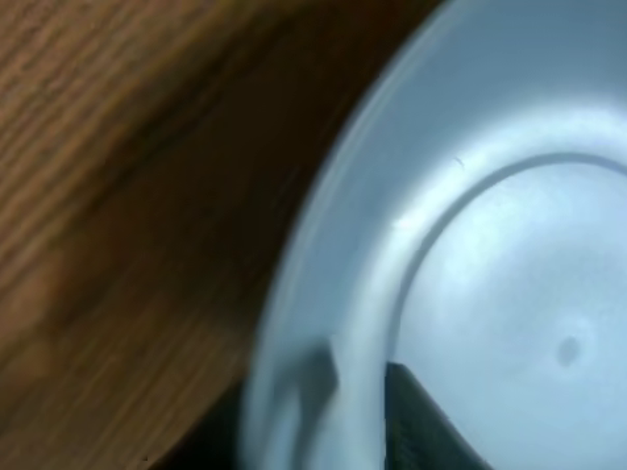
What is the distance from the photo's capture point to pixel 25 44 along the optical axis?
9.2 cm

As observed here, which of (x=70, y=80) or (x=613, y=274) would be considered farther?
(x=613, y=274)

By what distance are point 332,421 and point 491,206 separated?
0.065 meters

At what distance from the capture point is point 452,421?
0.111 meters

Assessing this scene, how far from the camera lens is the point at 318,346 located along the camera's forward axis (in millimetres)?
98

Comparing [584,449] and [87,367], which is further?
[584,449]

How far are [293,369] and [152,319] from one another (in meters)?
0.036

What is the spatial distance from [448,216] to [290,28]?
0.061 meters

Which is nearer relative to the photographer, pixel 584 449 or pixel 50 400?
pixel 50 400

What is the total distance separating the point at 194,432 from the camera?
0.066m

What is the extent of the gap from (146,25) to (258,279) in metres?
0.065

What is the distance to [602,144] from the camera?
0.365ft

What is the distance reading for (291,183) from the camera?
10.7cm

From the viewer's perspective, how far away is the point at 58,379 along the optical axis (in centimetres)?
9.7

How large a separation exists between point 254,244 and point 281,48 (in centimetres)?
4.9

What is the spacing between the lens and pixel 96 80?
0.096 m

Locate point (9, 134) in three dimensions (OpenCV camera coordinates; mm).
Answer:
(-66, -22, 92)

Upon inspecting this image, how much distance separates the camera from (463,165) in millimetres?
103

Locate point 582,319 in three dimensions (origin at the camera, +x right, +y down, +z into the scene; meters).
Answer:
(0.073, 0.023, 0.116)

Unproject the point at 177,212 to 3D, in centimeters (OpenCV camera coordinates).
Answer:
(-3.2, -0.5, 10.1)

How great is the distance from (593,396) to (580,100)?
82 millimetres
